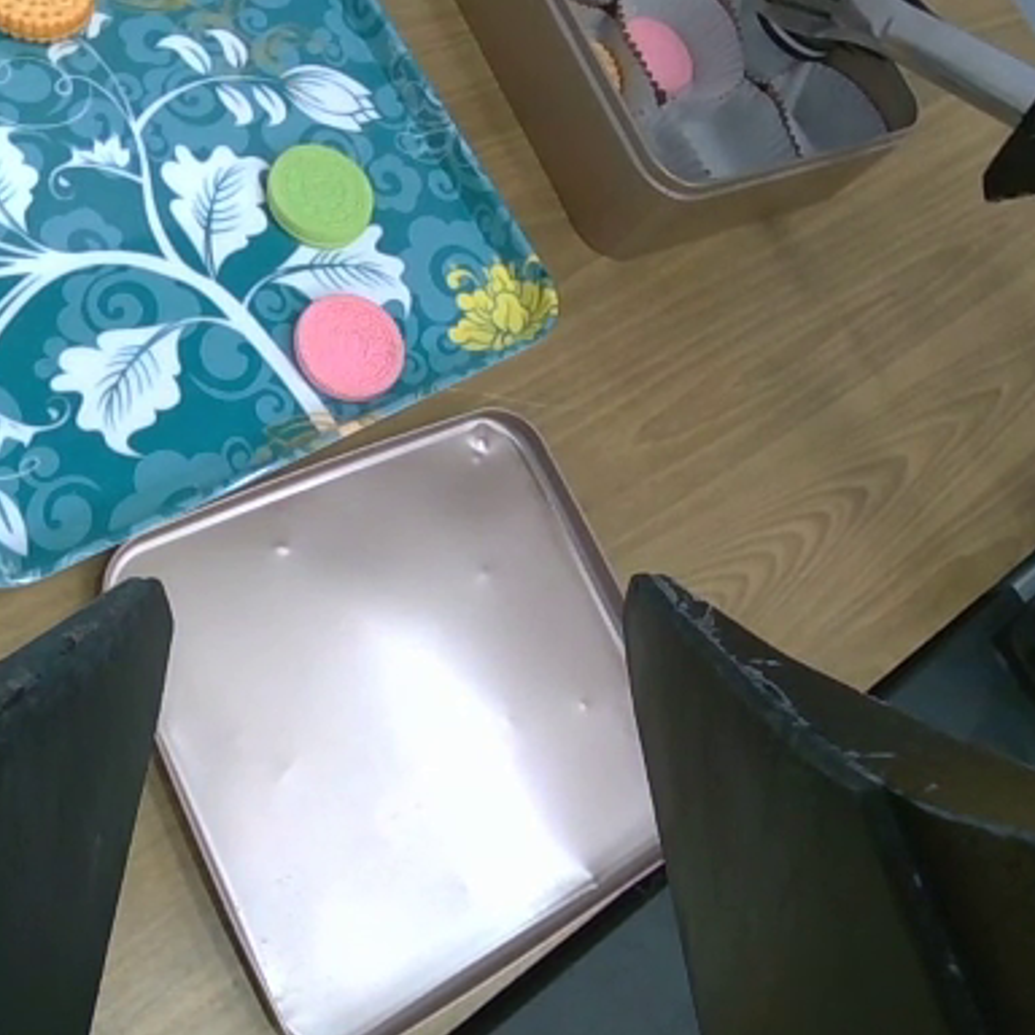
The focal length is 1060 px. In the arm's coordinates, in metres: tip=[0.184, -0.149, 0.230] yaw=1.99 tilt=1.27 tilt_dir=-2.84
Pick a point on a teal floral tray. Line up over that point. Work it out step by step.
Teal floral tray: pixel (101, 375)
Going straight down, the gripper lands at: (169, 758)
Error right in the image ~ -0.034 m
Error up in the image ~ 0.130 m
Image right, in the arm's axes = (cos(yaw), sin(yaw)) = (cos(1.99), sin(1.99)) = (-0.407, 0.913)
Image up, in the arm's axes = (-sin(yaw), cos(yaw)) = (-0.913, -0.407)
Move = error right * image right + error up * image up = -0.034 * (-0.407, 0.913) + 0.130 * (-0.913, -0.407) = (-0.105, -0.084) m
Target = tip + move = (0.184, -0.149) + (-0.105, -0.084) = (0.079, -0.233) m
Length of the move = sqrt((-0.105)**2 + (-0.084)**2) = 0.134 m
Lined up to begin with (within 0.02 m)? 0.134 >= 0.02, so no
